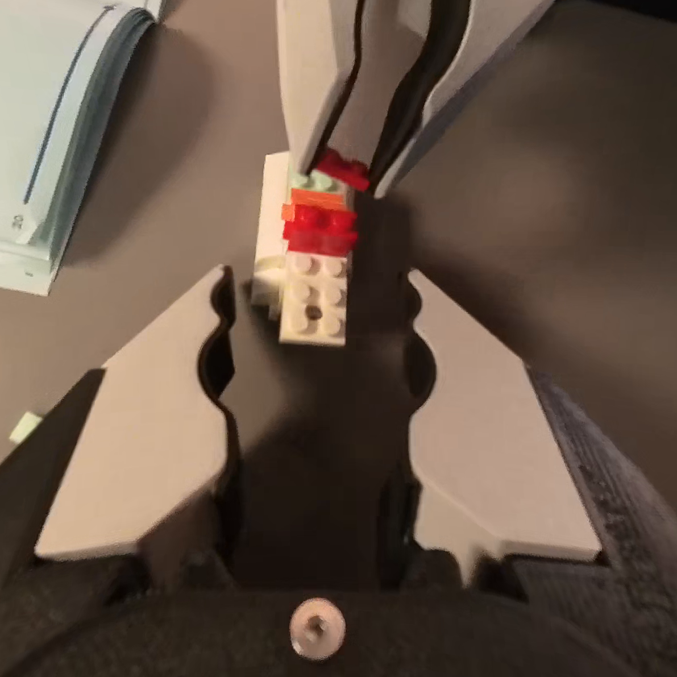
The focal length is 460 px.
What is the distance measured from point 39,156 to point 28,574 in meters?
0.124

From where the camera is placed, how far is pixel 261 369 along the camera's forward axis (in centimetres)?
15.0

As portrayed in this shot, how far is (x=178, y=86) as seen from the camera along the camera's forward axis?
0.173 m

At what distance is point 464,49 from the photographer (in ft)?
0.322

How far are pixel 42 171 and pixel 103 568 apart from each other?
124mm

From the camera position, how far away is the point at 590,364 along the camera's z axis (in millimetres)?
178

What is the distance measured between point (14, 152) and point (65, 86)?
26mm

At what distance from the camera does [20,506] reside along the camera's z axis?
6.6 centimetres

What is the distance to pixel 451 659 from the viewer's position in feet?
0.165

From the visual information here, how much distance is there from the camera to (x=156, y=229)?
0.155 meters

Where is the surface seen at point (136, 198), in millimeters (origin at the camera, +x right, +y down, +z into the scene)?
(-72, -50, 156)

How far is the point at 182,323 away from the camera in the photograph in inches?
4.10

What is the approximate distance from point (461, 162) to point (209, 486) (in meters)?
0.173

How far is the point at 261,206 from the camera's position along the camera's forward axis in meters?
0.153

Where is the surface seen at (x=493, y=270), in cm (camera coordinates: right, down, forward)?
(6.0, -2.8, 18.1)

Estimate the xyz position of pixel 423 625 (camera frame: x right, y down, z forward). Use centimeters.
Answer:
(0.9, 3.1, 5.3)
